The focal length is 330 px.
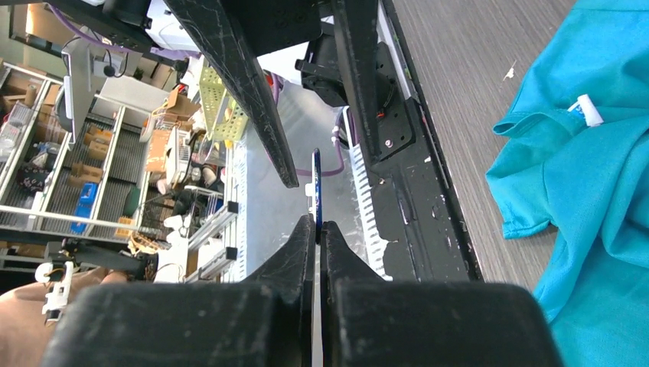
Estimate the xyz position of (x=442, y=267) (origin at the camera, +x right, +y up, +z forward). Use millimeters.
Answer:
(127, -90, 360)

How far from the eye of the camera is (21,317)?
74.5 centimetres

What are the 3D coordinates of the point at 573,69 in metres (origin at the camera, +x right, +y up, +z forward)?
(0.229, 0.107, 0.303)

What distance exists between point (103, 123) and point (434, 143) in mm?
4550

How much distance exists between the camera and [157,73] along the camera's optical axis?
4.35m

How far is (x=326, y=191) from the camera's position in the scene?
1.799ft

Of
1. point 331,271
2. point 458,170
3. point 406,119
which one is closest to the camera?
point 331,271

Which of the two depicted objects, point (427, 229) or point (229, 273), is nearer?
point (427, 229)

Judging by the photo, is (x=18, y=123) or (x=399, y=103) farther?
(x=18, y=123)

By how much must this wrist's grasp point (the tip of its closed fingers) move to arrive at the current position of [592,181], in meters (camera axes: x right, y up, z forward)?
(0.189, 0.019, 0.079)

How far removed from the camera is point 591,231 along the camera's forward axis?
22.5cm

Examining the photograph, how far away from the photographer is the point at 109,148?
3656 millimetres

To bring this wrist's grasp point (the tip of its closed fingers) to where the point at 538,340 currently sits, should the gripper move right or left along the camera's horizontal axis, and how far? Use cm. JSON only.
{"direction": "right", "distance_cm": 2.3}

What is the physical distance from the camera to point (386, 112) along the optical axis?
47.8cm

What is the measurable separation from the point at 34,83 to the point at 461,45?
14.700 ft

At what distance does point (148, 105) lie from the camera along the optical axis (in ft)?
13.47

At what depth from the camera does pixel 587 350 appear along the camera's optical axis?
249 mm

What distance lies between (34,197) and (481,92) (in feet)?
13.42

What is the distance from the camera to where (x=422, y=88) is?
1.474 ft

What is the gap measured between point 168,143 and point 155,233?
0.89 meters

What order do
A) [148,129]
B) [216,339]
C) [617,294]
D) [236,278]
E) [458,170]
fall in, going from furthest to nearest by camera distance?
[148,129] > [236,278] > [458,170] > [617,294] > [216,339]

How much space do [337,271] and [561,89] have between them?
330 millimetres

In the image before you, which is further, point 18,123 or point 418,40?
point 18,123

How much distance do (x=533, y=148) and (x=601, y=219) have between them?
0.347ft

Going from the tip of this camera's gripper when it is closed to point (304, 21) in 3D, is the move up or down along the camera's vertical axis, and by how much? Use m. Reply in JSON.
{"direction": "up", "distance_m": 0.098}

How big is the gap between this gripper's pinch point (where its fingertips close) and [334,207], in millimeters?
375

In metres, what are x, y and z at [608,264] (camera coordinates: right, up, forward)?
(0.217, -0.062, 0.251)
